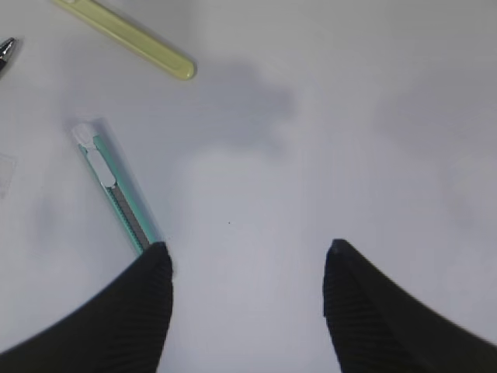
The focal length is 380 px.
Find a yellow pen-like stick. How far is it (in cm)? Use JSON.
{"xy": [128, 40], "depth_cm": 27.2}
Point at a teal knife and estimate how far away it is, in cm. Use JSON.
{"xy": [117, 187], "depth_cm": 27.1}
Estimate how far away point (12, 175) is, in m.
0.28
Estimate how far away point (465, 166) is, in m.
0.30
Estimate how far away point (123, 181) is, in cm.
27.9
